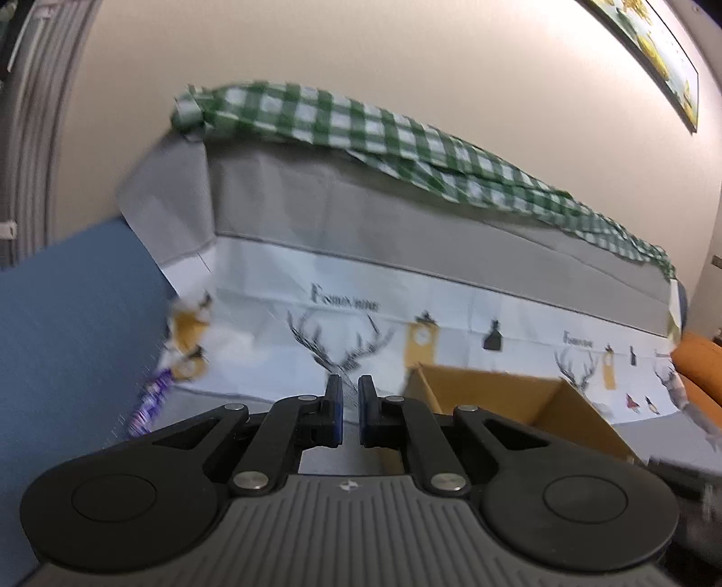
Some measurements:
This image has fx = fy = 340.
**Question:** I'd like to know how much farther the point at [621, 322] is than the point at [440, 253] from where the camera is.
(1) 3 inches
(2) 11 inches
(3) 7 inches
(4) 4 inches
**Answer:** (3) 7 inches

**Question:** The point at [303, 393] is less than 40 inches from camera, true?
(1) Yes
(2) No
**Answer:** (1) Yes

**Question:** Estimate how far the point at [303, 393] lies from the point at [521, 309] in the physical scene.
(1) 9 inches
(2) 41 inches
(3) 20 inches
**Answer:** (3) 20 inches

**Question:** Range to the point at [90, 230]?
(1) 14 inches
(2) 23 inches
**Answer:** (1) 14 inches

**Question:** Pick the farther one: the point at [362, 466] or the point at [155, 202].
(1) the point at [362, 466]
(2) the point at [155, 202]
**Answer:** (2) the point at [155, 202]

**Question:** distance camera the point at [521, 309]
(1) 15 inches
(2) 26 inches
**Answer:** (2) 26 inches

